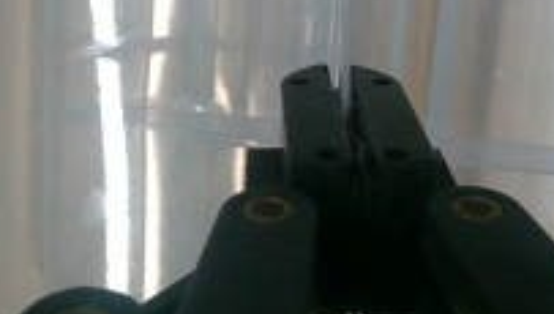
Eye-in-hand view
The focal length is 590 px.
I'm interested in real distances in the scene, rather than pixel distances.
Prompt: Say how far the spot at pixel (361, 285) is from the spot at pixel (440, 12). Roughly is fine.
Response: 7 in

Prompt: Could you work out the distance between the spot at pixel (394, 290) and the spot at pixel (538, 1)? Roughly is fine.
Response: 7 in

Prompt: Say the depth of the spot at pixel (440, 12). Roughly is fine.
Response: 9 in

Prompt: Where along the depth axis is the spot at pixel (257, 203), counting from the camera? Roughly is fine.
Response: 3 in

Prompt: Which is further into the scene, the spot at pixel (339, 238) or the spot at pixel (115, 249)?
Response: the spot at pixel (115, 249)

